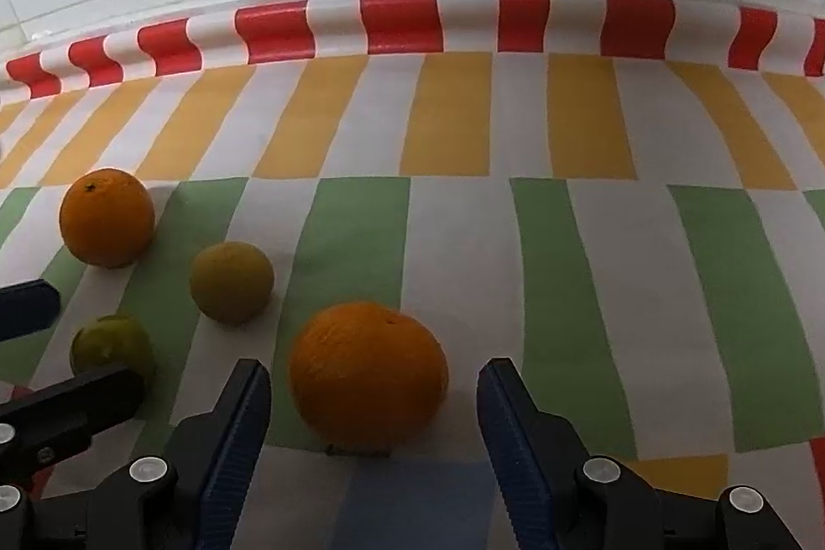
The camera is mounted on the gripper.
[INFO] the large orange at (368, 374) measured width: 3.9 cm.
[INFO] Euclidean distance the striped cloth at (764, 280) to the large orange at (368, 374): 15.0 cm.
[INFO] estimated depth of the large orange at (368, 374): 11.6 cm.
